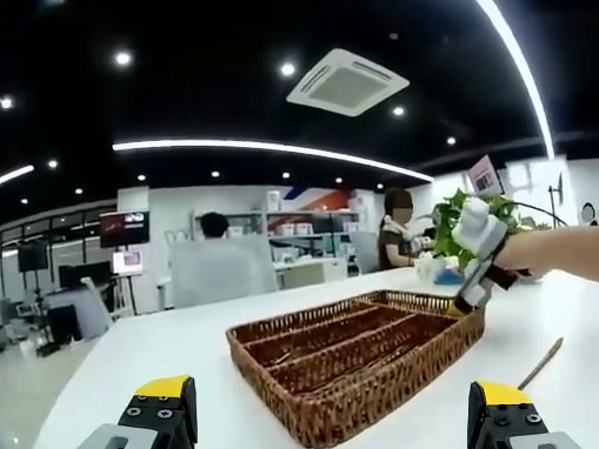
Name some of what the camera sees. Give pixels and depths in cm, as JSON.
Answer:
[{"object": "wicker tray", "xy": [351, 357], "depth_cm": 25.7}]

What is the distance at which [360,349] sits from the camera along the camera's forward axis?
264 millimetres

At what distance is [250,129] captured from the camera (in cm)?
334.0

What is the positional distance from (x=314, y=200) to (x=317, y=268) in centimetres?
268.7

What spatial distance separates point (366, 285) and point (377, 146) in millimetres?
3691

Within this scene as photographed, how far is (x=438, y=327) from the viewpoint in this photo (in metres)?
0.290

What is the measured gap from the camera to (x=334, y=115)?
3.132m

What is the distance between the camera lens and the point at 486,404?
0.052 metres

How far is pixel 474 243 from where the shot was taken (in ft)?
0.905

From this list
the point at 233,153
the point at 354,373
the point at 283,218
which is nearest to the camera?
the point at 354,373

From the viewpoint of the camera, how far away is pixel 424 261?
854mm

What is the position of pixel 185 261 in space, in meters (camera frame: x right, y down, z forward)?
(-0.478, 0.137, 0.948)

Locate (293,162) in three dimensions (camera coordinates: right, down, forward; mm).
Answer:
(-135, -1221, 4812)

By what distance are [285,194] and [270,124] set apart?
228.6 centimetres

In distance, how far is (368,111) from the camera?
2.995 metres

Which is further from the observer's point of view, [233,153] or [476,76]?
[233,153]

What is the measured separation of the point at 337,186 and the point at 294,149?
195.6cm
